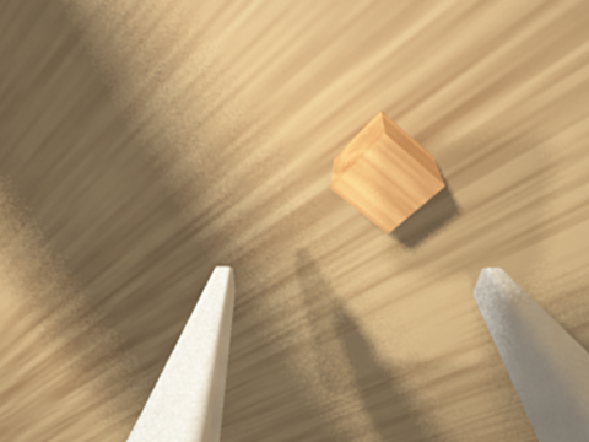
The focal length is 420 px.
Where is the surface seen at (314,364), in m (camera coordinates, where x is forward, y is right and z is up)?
(0.206, 0.010, -0.069)

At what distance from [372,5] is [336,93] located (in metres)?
0.027

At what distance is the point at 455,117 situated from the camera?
13.9 cm

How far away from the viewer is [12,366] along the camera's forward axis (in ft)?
0.788

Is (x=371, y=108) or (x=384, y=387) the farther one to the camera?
(x=384, y=387)

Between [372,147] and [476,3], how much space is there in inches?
1.96

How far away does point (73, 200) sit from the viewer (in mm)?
175

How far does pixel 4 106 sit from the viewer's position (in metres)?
0.156

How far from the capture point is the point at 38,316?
21.5 centimetres

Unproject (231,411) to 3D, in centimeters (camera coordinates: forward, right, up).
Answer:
(23.4, -3.5, -10.6)

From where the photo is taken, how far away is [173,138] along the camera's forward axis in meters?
0.155

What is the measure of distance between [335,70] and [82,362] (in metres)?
0.205

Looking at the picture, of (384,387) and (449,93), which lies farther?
(384,387)

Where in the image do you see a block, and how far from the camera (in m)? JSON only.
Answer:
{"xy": [385, 173], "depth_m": 0.127}

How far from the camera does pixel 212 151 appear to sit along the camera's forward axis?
0.156 meters

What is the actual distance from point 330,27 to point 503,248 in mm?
101

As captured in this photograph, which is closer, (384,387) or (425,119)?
(425,119)

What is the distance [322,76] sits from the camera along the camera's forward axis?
13.8cm
